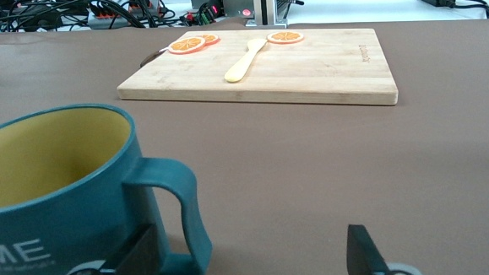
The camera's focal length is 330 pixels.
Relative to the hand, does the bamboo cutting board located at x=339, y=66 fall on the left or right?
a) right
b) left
a
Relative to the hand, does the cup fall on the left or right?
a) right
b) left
b
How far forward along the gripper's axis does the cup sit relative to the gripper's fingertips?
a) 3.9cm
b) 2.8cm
b
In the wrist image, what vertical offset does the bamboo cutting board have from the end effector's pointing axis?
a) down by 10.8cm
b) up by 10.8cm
b
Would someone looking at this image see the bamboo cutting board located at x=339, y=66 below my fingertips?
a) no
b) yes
a
